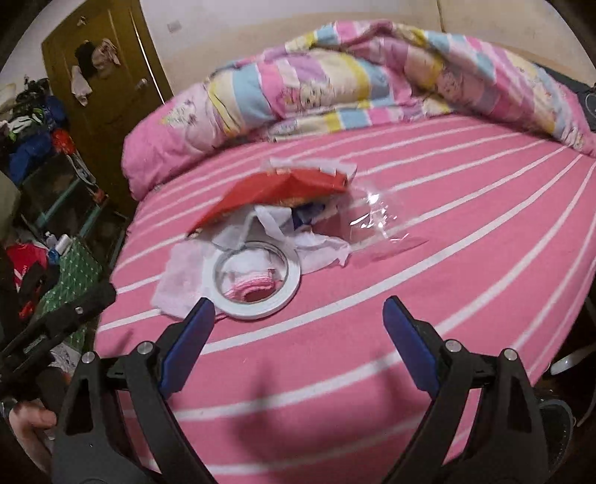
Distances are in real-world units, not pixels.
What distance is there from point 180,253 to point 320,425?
0.228 meters

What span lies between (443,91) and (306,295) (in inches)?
25.68

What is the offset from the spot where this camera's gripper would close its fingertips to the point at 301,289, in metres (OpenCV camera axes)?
(0.002, 0.013, 0.099)

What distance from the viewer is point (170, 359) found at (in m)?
0.066

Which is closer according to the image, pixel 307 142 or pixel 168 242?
pixel 168 242

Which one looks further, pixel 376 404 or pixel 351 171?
pixel 351 171

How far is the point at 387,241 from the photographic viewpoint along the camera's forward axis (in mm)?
246

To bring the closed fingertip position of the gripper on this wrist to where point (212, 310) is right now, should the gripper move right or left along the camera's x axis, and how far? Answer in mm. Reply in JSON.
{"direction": "left", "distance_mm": 47}

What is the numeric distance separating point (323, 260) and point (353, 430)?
0.172 meters

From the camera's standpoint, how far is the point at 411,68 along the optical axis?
426mm

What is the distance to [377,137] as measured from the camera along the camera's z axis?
437mm

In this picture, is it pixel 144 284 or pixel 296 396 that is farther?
pixel 144 284

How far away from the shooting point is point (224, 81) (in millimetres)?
493

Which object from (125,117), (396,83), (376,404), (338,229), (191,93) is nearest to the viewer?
(376,404)

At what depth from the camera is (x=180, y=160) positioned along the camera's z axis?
51.8 centimetres

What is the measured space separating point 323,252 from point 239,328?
4.64 inches

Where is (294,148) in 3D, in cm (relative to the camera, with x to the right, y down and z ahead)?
(-0.9, -19.7, 47.1)

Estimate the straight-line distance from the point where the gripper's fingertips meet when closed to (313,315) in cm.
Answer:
8.2

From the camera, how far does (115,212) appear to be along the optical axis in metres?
1.440

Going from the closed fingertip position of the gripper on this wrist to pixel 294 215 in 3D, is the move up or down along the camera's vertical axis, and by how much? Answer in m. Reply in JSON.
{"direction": "up", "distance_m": 0.066}

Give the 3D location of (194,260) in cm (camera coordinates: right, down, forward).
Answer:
(-11.9, 2.3, 24.2)

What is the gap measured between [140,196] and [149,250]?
32.6cm

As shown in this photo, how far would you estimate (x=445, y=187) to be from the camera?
28.7 cm

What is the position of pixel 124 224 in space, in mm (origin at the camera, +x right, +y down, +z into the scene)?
(-1446, -127, 1507)

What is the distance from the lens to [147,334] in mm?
221

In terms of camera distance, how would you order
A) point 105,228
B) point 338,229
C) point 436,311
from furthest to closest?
point 105,228 > point 338,229 > point 436,311

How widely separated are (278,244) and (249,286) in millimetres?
57
